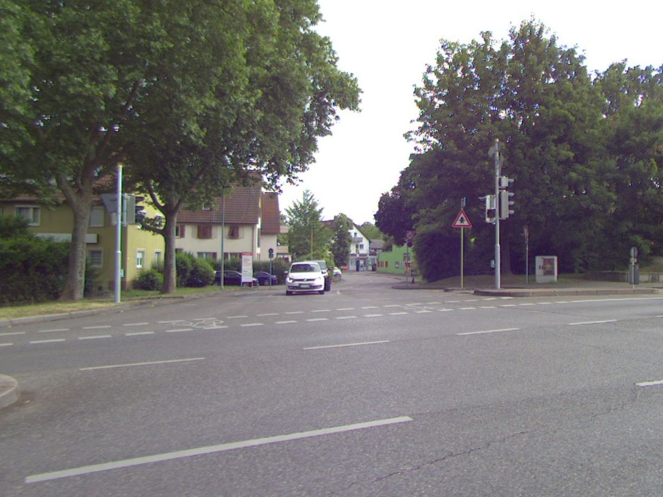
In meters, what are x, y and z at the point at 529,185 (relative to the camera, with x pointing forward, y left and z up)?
(30.48, -11.03, 3.36)

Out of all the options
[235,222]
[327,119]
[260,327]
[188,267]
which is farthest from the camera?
[235,222]

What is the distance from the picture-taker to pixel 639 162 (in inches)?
1126

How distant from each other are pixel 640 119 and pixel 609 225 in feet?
20.3

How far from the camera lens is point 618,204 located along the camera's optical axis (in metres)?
32.5

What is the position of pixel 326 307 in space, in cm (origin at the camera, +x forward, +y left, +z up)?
(1359, 9, -135)

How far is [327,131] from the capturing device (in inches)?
1189

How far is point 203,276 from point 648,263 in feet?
110

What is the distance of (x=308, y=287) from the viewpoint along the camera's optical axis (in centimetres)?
2426

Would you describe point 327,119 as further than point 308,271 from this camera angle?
Yes

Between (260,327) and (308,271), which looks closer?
(260,327)

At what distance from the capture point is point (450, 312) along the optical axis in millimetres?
12057

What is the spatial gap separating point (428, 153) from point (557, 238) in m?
16.2

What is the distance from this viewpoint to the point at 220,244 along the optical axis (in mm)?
63399

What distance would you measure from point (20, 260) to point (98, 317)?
69.8ft

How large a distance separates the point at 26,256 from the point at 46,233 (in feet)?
17.9

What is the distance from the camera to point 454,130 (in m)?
31.3

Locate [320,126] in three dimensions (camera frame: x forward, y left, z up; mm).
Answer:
(28487, 507, 5900)

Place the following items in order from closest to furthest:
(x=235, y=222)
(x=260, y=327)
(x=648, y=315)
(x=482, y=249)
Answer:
(x=260, y=327) < (x=648, y=315) < (x=482, y=249) < (x=235, y=222)

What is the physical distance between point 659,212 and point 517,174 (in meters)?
8.32

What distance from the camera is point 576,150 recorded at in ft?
105

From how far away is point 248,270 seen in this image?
162ft

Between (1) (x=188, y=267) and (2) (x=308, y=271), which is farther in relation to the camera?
(1) (x=188, y=267)
